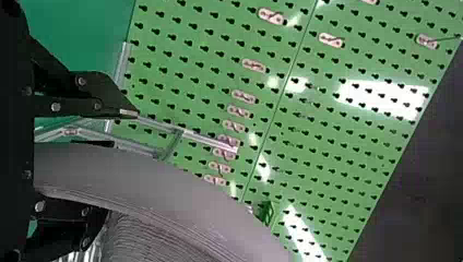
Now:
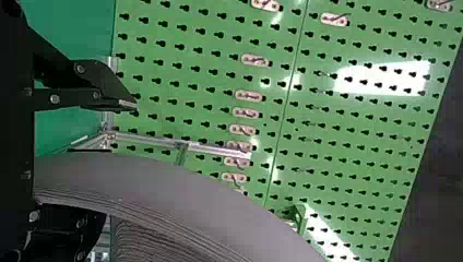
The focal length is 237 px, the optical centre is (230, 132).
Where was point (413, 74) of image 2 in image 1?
[394, 100]
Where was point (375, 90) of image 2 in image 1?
[358, 109]
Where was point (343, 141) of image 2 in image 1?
[323, 150]
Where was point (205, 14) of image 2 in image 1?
[215, 17]
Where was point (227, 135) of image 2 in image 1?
[219, 129]
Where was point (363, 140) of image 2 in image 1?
[340, 152]
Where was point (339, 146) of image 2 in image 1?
[318, 154]
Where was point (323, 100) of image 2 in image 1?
[310, 111]
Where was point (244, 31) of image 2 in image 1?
[248, 37]
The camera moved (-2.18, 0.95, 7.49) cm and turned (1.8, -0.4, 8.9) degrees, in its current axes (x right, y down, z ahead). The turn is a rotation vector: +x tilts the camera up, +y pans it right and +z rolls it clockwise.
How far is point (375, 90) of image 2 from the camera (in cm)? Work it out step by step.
In image 1: (358, 109)
Lens distortion: small
Without the rotation = (358, 109) rotated by (-1.8, 0.4, -8.9) degrees = (355, 97)
Disparity in x = 355 − 375 = -20 px
Pixels from centre = 355 − 230 = 125 px
Depth = (focal length × move right − pixels from centre × move ahead) ÷ disparity = (237 × (-2.18) − 125 × 7.49) ÷ (-20) = (-516.66 − 936.25) ÷ (-20) = -1452.91 ÷ (-20) = 72.6 cm
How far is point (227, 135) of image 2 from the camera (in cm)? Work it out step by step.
In image 1: (219, 129)
Lens distortion: small
Without the rotation = (219, 129) rotated by (-1.8, 0.4, -8.9) degrees = (221, 138)
Disparity in x = 221 − 227 = -6 px, too small to triangulate
Depth by eye ≈ 69.7 cm
